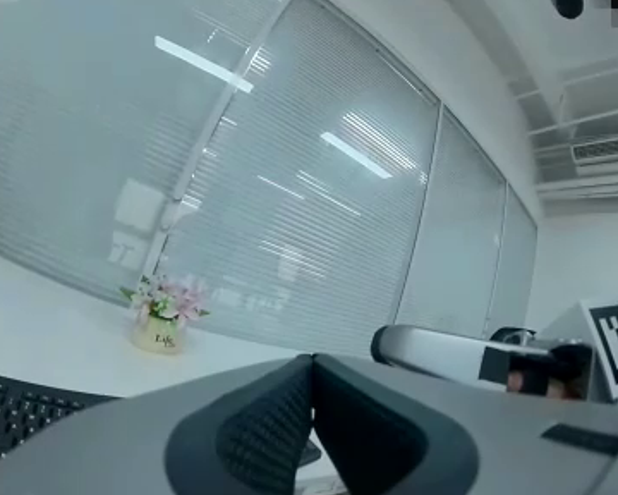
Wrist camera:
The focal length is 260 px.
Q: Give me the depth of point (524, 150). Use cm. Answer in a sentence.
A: In this image, the depth of point (524, 150) is roughly 207cm.
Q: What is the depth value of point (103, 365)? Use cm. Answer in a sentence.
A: In camera coordinates, point (103, 365) has a depth of 36cm.
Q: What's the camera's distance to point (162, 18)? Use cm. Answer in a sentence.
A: The camera sees point (162, 18) at a depth of 63cm.
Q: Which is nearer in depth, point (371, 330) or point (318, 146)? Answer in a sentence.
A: The nearer to the camera, of point (371, 330) and point (318, 146), is point (318, 146).
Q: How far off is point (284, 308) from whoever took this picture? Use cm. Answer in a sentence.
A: The depth at point (284, 308) is 92cm.
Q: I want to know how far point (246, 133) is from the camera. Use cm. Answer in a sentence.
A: Looking through the camera, point (246, 133) is about 82cm away.
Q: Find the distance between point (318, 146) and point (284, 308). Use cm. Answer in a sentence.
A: The straight-line distance between point (318, 146) and point (284, 308) is 62cm.
